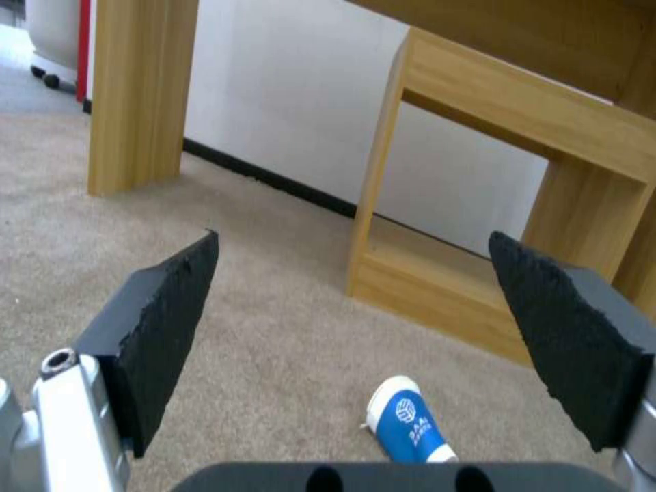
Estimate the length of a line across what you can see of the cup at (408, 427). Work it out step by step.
Actual size ≈ 8.6 cm
Endpoints: (378, 444), (432, 414)
Apparent size = √((432 - 378)² + (444 - 414)²) = 62 px
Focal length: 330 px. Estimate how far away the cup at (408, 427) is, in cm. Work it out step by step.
Depth = focal length × actual size / apparent size = 330 × 8.6 / 62 = 45.8 cm
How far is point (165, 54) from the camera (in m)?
1.007
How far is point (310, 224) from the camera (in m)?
1.242
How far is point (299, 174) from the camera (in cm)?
147.8
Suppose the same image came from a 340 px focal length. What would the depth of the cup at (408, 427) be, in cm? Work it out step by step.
Depth = focal length × actual size / apparent size = 340 × 8.6 / 62 = 47.2 cm
